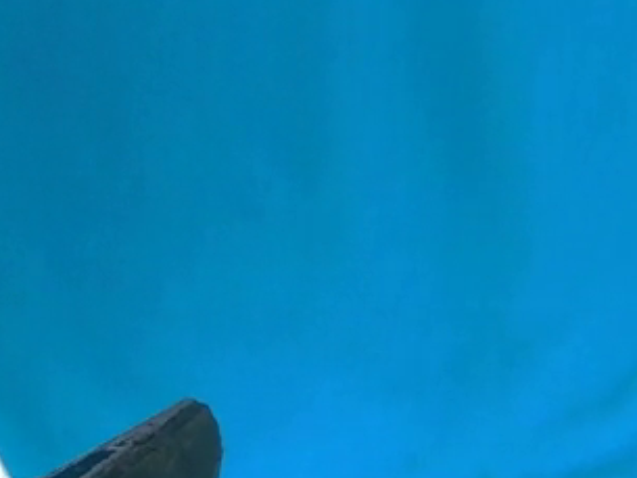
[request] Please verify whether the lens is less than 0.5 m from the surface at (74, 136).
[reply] yes
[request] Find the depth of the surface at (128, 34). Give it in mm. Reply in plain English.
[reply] The surface at (128, 34) sits 245 mm from the camera.
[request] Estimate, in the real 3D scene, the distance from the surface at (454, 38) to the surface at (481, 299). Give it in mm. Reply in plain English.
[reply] The actual distance between the surface at (454, 38) and the surface at (481, 299) is close to 76 mm.
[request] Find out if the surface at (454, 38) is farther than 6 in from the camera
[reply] yes
